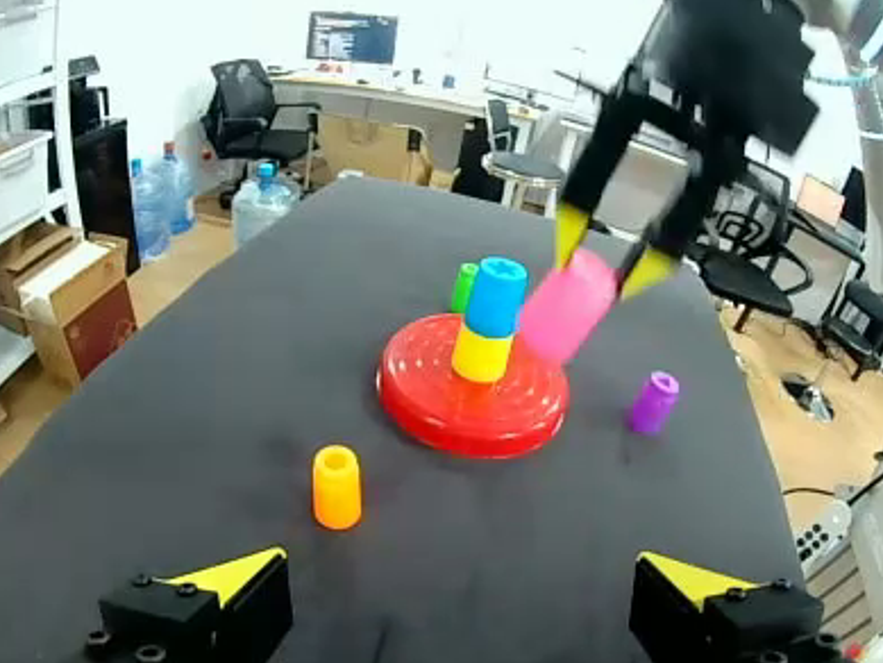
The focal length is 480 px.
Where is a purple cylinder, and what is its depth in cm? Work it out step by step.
Pixel: (654, 405)
Edges: (638, 431), (670, 376)
Span in the image = √((670 − 638)² + (431 − 376)²) = 64 px
True span ≈ 6.0 cm
Distance from the camera = focal length × true span ÷ span in the image = 480 × 6.0 ÷ 64 = 45.0 cm
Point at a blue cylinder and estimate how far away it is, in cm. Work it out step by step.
Pixel: (498, 296)
Edges: (485, 337), (508, 259)
Span in the image = √((508 − 485)² + (337 − 259)²) = 81 px
True span ≈ 6.6 cm
Distance from the camera = focal length × true span ÷ span in the image = 480 × 6.6 ÷ 81 = 39.1 cm
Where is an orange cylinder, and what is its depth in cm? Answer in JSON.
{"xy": [337, 466], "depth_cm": 28.9}
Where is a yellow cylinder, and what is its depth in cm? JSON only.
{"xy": [482, 359], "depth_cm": 40.4}
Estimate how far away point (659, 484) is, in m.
0.392
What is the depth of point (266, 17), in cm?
225.7
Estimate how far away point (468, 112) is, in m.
2.200
